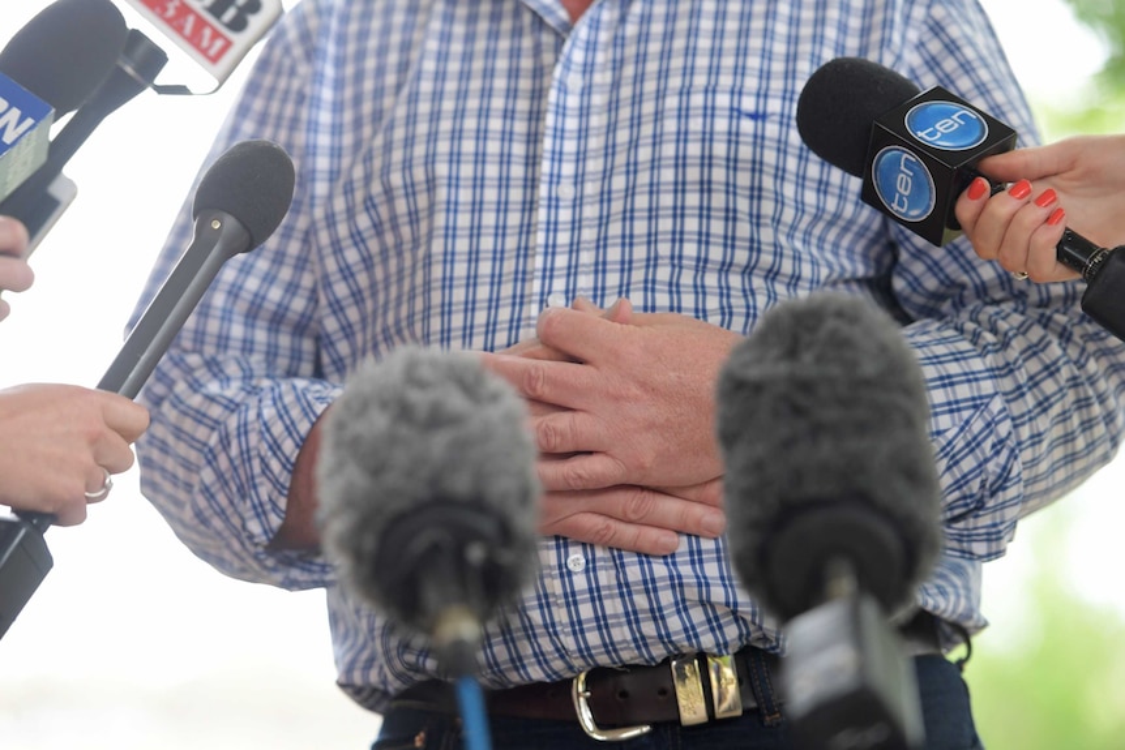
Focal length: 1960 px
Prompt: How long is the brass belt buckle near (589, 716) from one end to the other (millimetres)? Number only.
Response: 49

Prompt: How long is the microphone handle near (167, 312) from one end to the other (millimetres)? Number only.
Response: 212

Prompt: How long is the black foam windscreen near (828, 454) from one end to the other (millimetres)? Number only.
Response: 127

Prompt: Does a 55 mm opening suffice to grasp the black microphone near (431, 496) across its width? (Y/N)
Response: N

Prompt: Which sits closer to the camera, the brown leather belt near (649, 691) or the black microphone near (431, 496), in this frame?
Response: black microphone

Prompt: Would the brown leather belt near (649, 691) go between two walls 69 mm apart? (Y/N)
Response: Y

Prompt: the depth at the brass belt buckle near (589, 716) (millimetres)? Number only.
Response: 1247

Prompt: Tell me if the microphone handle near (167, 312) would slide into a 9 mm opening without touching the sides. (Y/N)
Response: N

